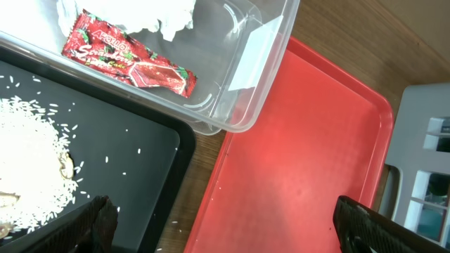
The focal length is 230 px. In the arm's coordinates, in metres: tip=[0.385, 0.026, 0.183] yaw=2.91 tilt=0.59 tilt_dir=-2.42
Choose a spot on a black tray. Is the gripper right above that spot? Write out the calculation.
Black tray: at (105, 114)
Going straight down, the gripper lands at: (167, 156)
Offset right in the image: about -0.067 m
Offset up in the image: about 0.048 m
Image right, in the arm's axes = (cos(yaw), sin(yaw)) = (cos(2.91), sin(2.91)) = (-0.973, 0.230)
Image up, in the arm's axes = (-sin(yaw), cos(yaw)) = (-0.230, -0.973)
Move = offset right * image right + offset up * image up = -0.067 * (-0.973, 0.230) + 0.048 * (-0.230, -0.973) = (0.054, -0.062) m
New position = tip + move = (0.385, 0.026) + (0.054, -0.062) = (0.439, -0.036) m
Distance to move = sqrt(0.054^2 + (-0.062)^2) = 0.082 m
Lined up (within 0.02 m)? 0.082 >= 0.02, so no
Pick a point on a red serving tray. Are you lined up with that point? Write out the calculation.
Red serving tray: at (305, 159)
Going straight down, the gripper lands at: (167, 156)
Offset right in the image: about 0.208 m
Offset up in the image: about -0.012 m
Image right, in the arm's axes = (cos(yaw), sin(yaw)) = (cos(2.91), sin(2.91)) = (-0.973, 0.230)
Image up, in the arm's axes = (-sin(yaw), cos(yaw)) = (-0.230, -0.973)
Move = offset right * image right + offset up * image up = 0.208 * (-0.973, 0.230) + (-0.012) * (-0.230, -0.973) = (-0.200, 0.060) m
New position = tip + move = (0.385, 0.026) + (-0.200, 0.060) = (0.185, 0.086) m
Distance to move = sqrt((-0.200)^2 + 0.060^2) = 0.209 m
Lined up (within 0.02 m)? 0.209 >= 0.02, so no
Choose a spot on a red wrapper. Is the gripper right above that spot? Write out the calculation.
Red wrapper: at (100, 46)
Going straight down, the gripper lands at: (167, 156)
Offset right in the image: about -0.071 m
Offset up in the image: about 0.119 m
Image right, in the arm's axes = (cos(yaw), sin(yaw)) = (cos(2.91), sin(2.91)) = (-0.973, 0.230)
Image up, in the arm's axes = (-sin(yaw), cos(yaw)) = (-0.230, -0.973)
Move = offset right * image right + offset up * image up = -0.071 * (-0.973, 0.230) + 0.119 * (-0.230, -0.973) = (0.042, -0.132) m
New position = tip + move = (0.385, 0.026) + (0.042, -0.132) = (0.427, -0.106) m
Distance to move = sqrt(0.042^2 + (-0.132)^2) = 0.139 m
Lined up (within 0.02 m)? 0.139 >= 0.02, so no
